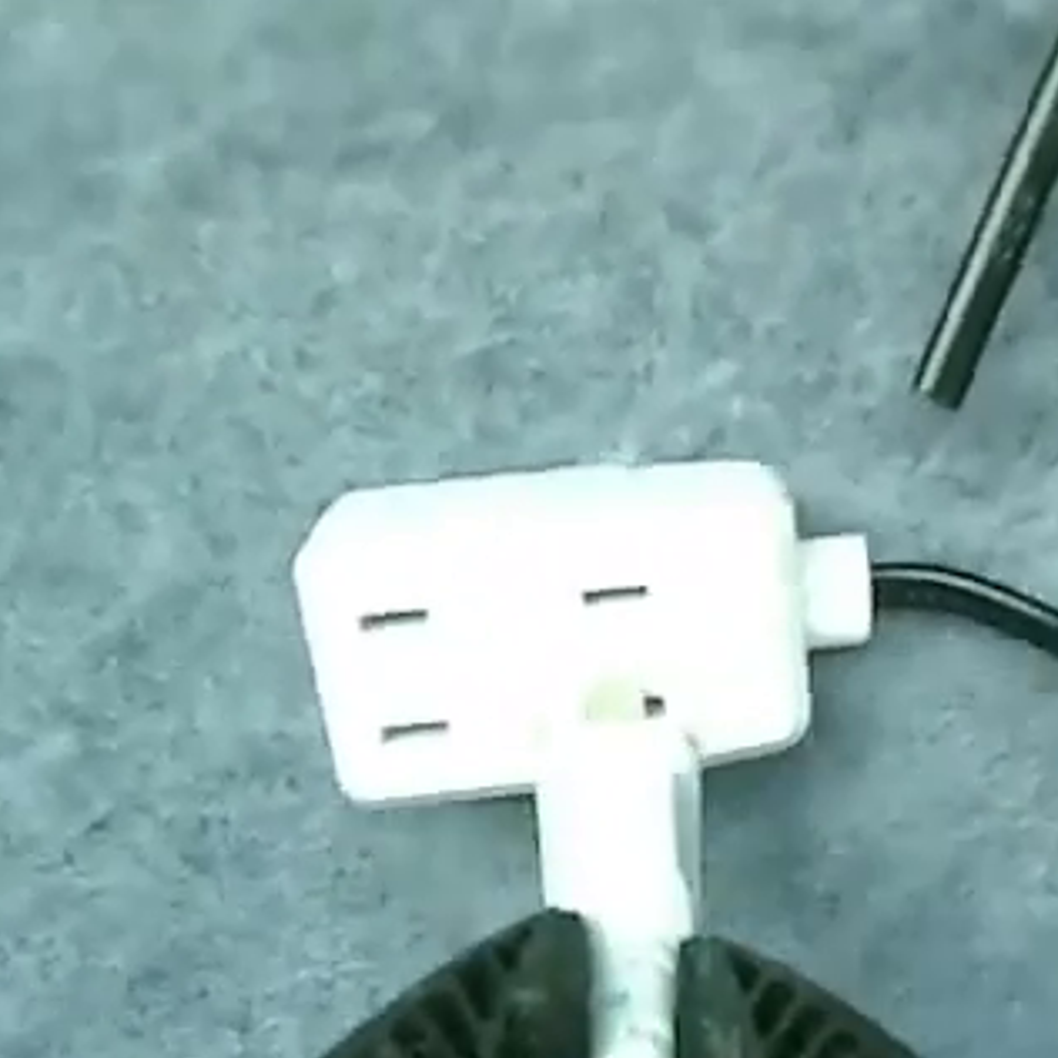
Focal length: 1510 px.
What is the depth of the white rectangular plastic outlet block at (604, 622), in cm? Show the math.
Physical size ≈ 5.6 cm
Opposite edges: (313, 655), (866, 594)
Apparent size = √((866 − 313)² + (655 − 594)²) = 556 px
Distance = focal length × physical size / apparent size = 1510 × 5.6 / 556 = 15.2 cm
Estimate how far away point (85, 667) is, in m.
0.17
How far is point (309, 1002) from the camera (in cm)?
18.7
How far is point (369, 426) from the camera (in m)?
0.16
